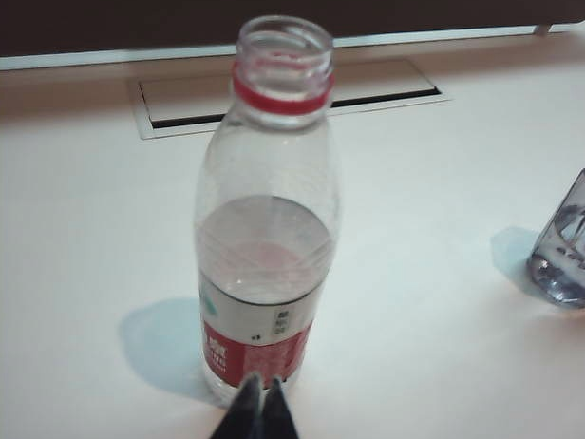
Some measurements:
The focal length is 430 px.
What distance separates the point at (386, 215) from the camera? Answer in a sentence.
As far as I can tell, the point at (386, 215) is 40.6 cm from the camera.
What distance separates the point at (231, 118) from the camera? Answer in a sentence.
As far as I can tell, the point at (231, 118) is 14.5 cm from the camera.
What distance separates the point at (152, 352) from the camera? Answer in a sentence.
As far as I can tell, the point at (152, 352) is 29.1 cm from the camera.
